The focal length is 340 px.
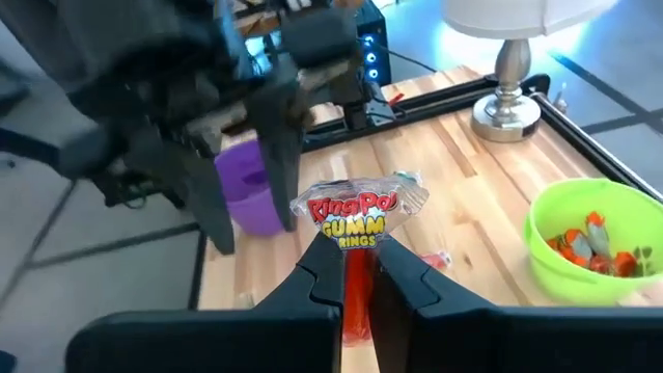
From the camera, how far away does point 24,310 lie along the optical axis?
6.096ft

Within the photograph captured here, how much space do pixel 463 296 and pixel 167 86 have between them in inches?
7.43

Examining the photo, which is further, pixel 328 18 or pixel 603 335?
pixel 328 18

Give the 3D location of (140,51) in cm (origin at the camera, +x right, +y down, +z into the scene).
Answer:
(-8.6, -6.1, 15.1)

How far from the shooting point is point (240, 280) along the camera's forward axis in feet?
1.928

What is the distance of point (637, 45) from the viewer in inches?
84.11

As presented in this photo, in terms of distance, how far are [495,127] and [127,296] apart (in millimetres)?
1893

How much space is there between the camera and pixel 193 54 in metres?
0.179

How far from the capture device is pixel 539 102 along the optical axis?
2.331ft

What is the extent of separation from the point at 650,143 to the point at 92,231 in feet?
10.579

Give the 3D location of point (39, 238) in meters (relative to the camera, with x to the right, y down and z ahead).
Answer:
(-2.049, 0.365, 2.334)

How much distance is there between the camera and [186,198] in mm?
195

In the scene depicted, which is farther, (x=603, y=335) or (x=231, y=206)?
(x=231, y=206)

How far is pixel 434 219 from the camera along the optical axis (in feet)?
1.924

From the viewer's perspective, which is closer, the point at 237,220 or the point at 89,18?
the point at 89,18

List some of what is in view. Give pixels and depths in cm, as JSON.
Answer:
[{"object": "crinkly gummy packet", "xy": [356, 212], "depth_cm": 8.8}]

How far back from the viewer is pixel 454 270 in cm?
51.3

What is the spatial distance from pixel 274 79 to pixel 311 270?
5.63 inches
